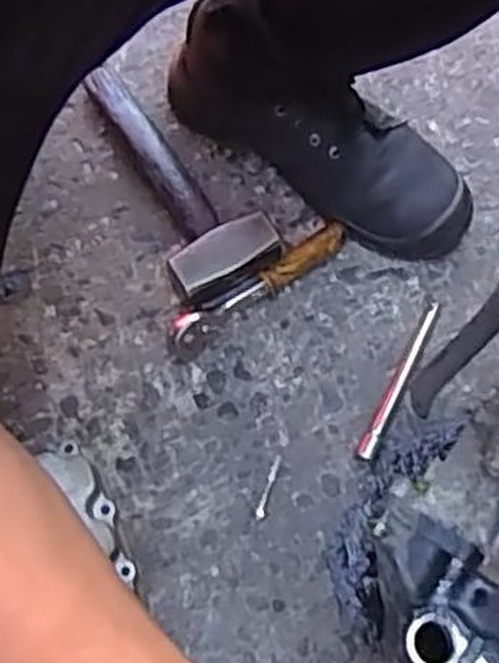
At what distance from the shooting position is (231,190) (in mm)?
770

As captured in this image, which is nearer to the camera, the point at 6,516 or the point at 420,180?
the point at 6,516

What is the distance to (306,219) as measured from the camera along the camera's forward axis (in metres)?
0.759

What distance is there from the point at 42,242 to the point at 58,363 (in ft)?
0.359

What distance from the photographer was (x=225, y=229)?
27.90 inches

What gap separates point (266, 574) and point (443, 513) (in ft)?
0.637

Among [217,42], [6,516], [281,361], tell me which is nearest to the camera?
[6,516]

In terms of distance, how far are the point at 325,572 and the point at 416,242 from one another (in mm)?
269

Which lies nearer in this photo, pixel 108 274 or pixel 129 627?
pixel 129 627

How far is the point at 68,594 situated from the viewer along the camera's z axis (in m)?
0.409

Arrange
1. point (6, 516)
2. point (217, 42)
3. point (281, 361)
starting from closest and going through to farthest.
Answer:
point (6, 516), point (217, 42), point (281, 361)

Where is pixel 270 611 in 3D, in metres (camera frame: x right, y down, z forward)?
(0.015, 0.199, 0.638)

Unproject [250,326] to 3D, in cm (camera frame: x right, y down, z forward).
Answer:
(0.1, -0.5, 72.0)

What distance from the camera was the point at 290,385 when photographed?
0.703 meters

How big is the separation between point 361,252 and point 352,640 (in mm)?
308

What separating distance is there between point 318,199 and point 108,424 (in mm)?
255

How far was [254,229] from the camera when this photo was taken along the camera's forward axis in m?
0.710

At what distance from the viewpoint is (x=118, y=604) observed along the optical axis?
429 mm

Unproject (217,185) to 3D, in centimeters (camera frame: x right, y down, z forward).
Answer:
(-2.9, -13.0, 76.9)

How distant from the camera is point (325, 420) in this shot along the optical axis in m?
0.692

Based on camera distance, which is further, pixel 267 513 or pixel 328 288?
pixel 328 288

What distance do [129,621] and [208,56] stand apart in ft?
1.398

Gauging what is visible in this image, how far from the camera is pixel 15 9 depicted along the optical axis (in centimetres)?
44.0
